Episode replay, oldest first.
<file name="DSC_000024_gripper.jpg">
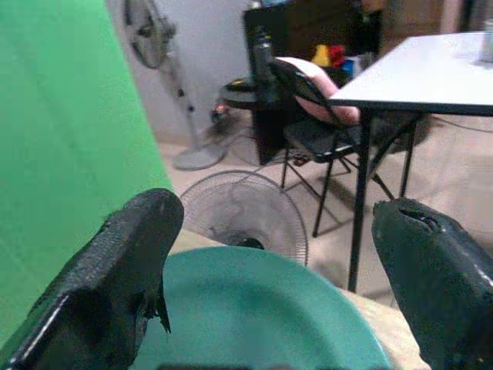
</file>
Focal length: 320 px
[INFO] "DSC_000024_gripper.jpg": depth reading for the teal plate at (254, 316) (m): 0.215
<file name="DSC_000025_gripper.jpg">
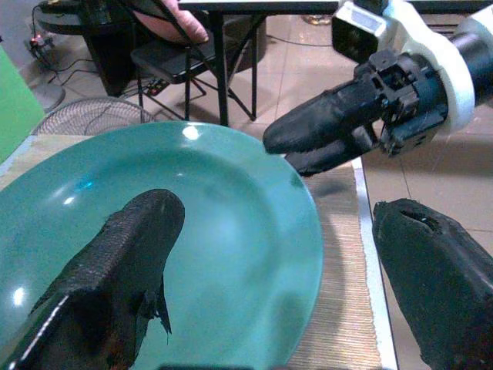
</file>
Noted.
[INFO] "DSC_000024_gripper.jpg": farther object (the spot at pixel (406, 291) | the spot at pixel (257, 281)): spot at pixel (257, 281)
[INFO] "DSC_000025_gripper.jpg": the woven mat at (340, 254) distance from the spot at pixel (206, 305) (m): 0.089
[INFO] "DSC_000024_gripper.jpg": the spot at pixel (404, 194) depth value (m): 1.150
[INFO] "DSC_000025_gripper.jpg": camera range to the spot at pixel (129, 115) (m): 0.841
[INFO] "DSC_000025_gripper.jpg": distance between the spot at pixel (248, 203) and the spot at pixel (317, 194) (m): 0.057
